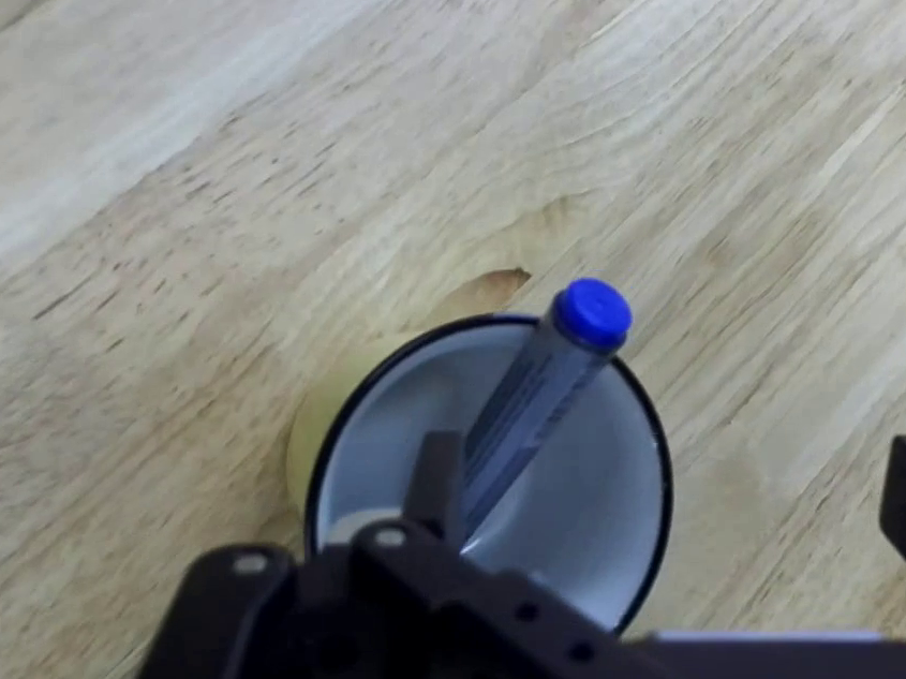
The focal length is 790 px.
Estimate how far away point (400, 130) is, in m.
0.263
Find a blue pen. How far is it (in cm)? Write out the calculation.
Location: (577, 337)
Opposite edges: (500, 380), (555, 423)
Apparent size = sqrt((555 - 500)^2 + (423 - 380)^2) = 70 px
Actual size ≈ 1.8 cm
Depth = focal length * actual size / apparent size = 790 * 1.8 / 70 = 20.3 cm
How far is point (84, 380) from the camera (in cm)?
23.0
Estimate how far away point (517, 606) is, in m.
0.092
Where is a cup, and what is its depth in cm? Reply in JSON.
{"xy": [577, 528], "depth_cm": 23.5}
